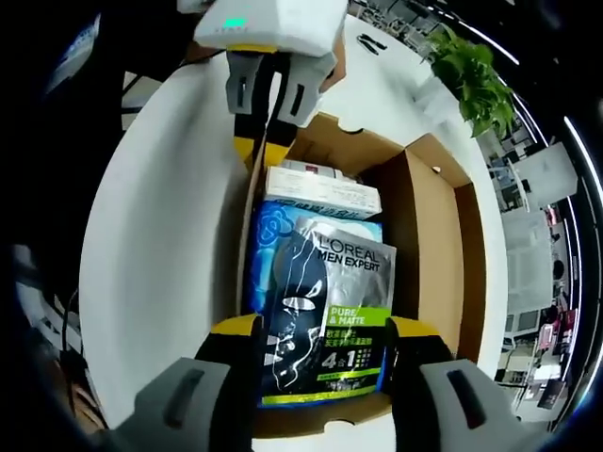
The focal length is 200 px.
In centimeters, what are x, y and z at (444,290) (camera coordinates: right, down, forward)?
(16.3, 7.8, 20.5)

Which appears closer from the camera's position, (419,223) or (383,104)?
(419,223)

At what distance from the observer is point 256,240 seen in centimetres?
17.2

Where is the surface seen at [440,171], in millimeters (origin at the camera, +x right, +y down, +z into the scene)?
(193, -89, 253)

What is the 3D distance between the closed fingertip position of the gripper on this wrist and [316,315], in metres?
0.040

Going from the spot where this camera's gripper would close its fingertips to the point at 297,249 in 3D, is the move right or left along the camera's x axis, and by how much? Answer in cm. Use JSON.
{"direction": "left", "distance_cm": 2.7}

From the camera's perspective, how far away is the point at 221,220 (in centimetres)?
20.6

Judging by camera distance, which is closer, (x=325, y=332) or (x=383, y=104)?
(x=325, y=332)

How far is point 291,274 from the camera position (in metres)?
0.164

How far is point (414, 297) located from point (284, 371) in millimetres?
146

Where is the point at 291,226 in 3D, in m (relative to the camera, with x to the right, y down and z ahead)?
(-0.022, -0.003, 0.180)

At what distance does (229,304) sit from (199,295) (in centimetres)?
3.5

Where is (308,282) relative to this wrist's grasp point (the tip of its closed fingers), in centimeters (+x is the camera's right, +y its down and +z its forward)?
(-1.7, -0.9, 3.8)

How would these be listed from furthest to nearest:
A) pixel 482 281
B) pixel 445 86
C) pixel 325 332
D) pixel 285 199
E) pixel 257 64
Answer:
pixel 445 86, pixel 482 281, pixel 285 199, pixel 325 332, pixel 257 64

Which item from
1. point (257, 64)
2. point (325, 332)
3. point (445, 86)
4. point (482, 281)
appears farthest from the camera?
point (445, 86)

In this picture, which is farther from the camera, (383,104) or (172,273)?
(383,104)

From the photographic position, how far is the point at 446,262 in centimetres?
21.9

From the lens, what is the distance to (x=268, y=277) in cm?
16.2

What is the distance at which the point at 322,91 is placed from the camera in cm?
13.2

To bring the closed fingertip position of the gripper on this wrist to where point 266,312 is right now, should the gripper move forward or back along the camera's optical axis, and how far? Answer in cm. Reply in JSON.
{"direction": "forward", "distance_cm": 2.4}

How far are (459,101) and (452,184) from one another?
32.6 centimetres

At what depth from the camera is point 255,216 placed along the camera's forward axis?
0.183m

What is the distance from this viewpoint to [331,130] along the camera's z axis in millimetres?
193

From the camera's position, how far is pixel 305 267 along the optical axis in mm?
169

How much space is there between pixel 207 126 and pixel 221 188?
0.106 meters

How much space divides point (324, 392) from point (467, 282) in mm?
261

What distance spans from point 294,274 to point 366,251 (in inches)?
3.06
